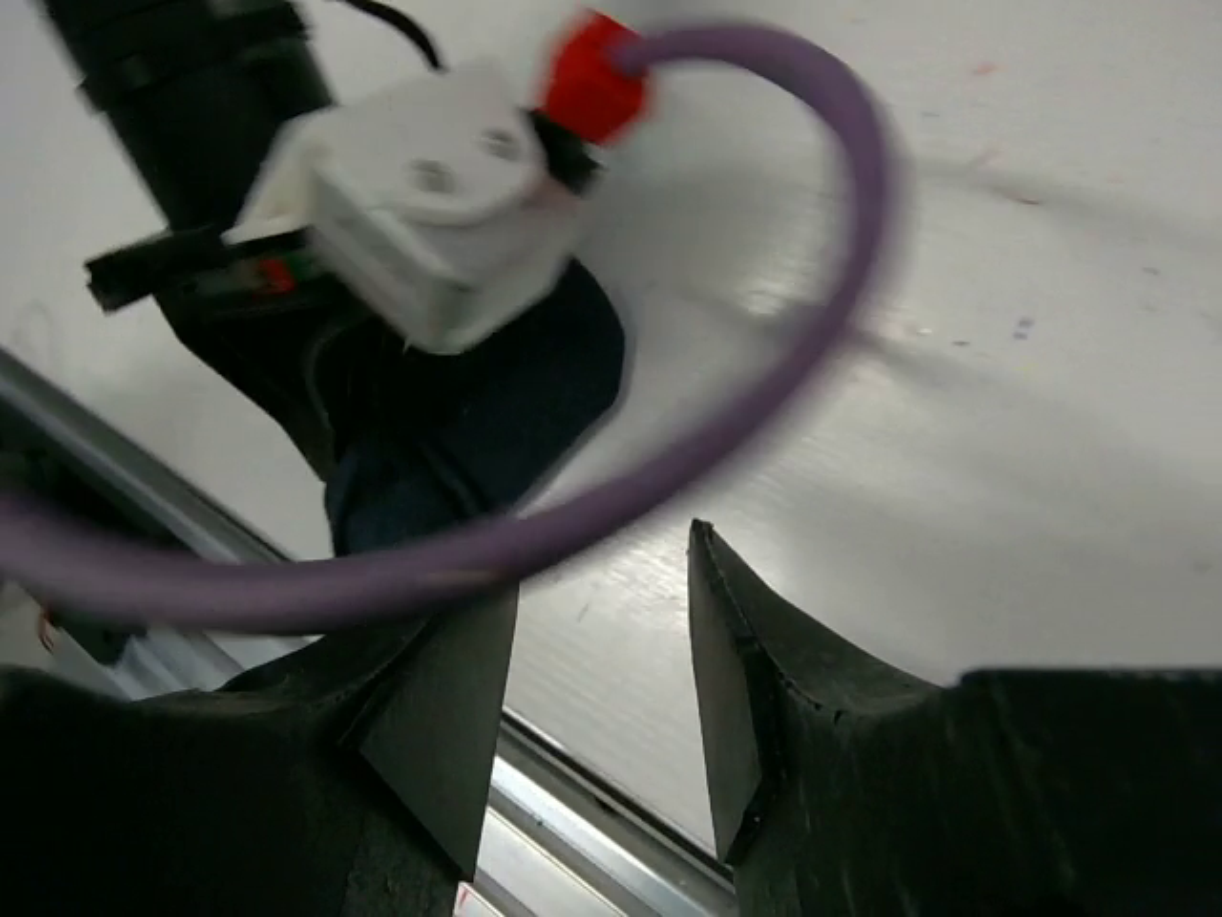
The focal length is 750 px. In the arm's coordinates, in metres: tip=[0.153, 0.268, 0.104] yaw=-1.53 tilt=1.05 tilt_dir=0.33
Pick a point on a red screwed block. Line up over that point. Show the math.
Red screwed block: pixel (592, 100)
Where the gripper would land: (750, 545)
Offset right in the image ~ 0.003 m
Offset up in the image ~ 0.089 m
Image right, in the arm's axes = (cos(yaw), sin(yaw)) = (cos(-1.53), sin(-1.53)) = (0.041, -0.999)
Image up, in the arm's axes = (-sin(yaw), cos(yaw)) = (0.999, 0.041)
Move = offset right * image right + offset up * image up = 0.003 * (0.041, -0.999) + 0.089 * (0.999, 0.041) = (0.089, 0.001) m
Target = tip + move = (0.153, 0.268) + (0.089, 0.001) = (0.242, 0.269) m
Distance to move = sqrt(0.089**2 + 0.001**2) = 0.089 m
Lined up already (within 0.02 m)? 0.089 >= 0.02, so no
